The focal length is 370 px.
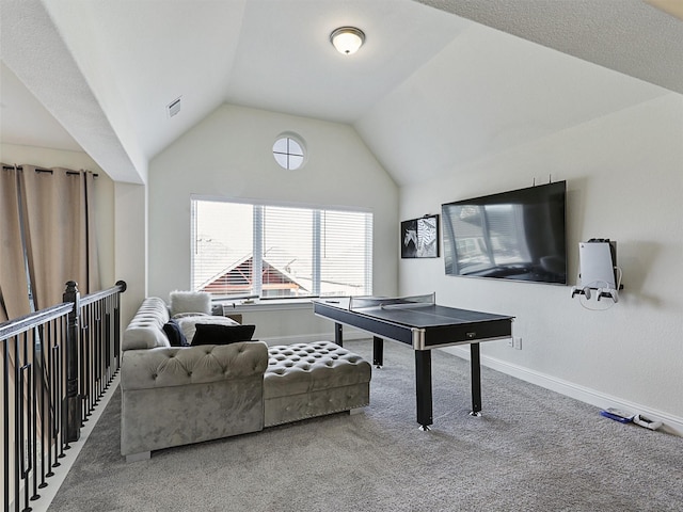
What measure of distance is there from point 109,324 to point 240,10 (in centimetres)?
317

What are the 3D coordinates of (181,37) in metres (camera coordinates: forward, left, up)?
(2.62, 1.13, 1.55)

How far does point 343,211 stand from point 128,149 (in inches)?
129

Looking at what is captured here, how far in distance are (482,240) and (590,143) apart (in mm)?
1411

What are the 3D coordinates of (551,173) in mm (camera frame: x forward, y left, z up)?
(3650, -2074, 818)

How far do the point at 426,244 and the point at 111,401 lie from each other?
414 centimetres

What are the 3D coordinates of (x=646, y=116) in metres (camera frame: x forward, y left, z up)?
(2.91, -2.40, 1.10)

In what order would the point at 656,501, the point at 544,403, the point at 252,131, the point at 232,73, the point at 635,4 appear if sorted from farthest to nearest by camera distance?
the point at 252,131
the point at 232,73
the point at 544,403
the point at 656,501
the point at 635,4

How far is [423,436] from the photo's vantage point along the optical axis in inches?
103

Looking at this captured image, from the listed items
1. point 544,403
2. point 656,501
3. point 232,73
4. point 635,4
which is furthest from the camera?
point 232,73

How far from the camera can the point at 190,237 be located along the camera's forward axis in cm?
477

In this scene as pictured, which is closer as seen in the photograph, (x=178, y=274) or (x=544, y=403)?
(x=544, y=403)

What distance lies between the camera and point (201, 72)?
3332 millimetres

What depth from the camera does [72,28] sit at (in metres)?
1.55

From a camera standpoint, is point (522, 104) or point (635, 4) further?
point (522, 104)

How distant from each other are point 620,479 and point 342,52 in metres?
3.95

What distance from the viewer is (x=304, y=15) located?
3.14 meters

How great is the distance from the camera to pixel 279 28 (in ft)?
11.0

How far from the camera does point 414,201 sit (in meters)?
5.71

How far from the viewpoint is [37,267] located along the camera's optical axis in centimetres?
392

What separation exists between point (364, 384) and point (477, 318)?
3.42 feet

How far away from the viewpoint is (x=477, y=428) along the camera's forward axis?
274 centimetres

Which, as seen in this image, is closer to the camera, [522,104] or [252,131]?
[522,104]
